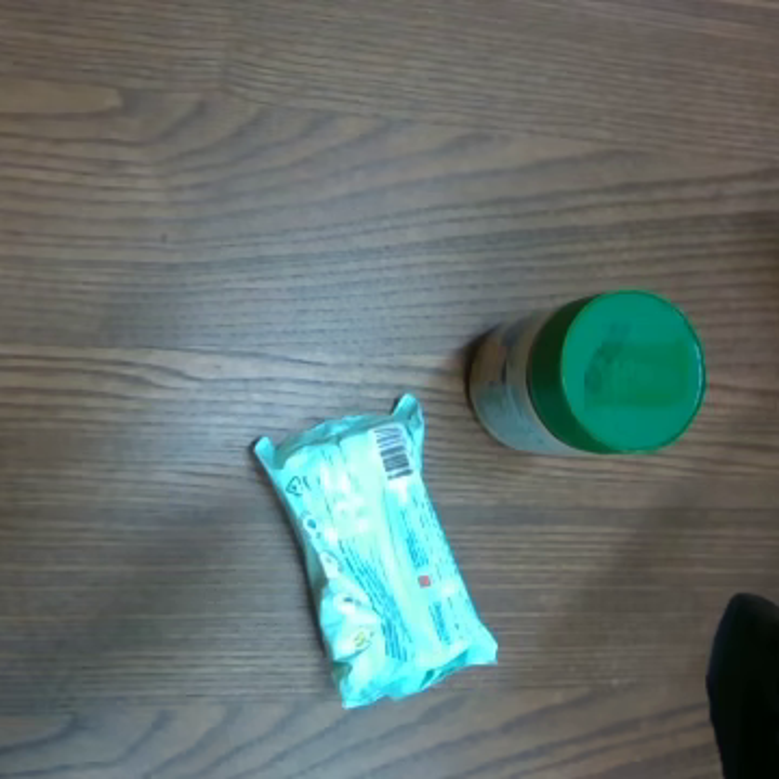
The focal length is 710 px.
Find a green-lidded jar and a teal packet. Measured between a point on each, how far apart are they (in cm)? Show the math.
Green-lidded jar: at (585, 377), depth ≈ 26.8 cm
Teal packet: at (403, 628), depth ≈ 30.9 cm
Difference across the image ≈ 12.7 cm
Depth difference = 30.9 − 26.8 = 4.1 cm
Total distance = √(difference across the image² + depth difference²) = √(12.7² + 4.1²) = 13.3 cm
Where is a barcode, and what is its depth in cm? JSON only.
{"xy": [388, 433], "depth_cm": 32.0}
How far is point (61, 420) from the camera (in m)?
0.315
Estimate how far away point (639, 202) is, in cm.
37.8
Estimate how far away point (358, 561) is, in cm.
31.0
